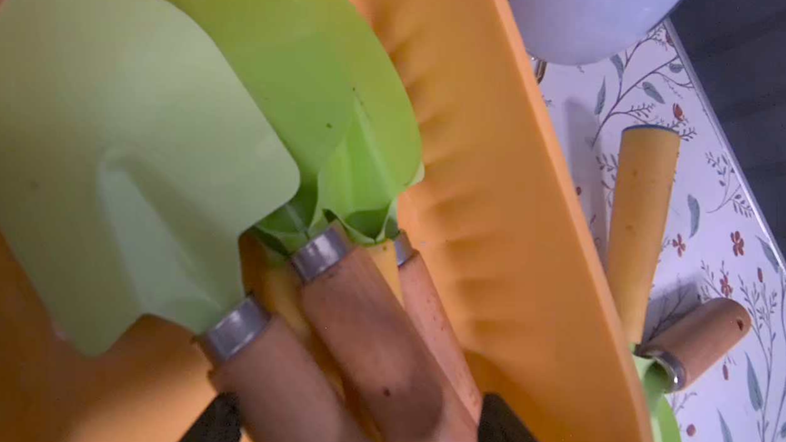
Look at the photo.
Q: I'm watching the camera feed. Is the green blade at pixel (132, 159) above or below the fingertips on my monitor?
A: above
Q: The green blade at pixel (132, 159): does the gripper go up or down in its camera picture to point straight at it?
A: up
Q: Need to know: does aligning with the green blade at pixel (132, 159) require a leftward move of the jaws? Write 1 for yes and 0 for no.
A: 1
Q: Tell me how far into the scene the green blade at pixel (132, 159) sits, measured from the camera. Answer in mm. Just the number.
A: 106
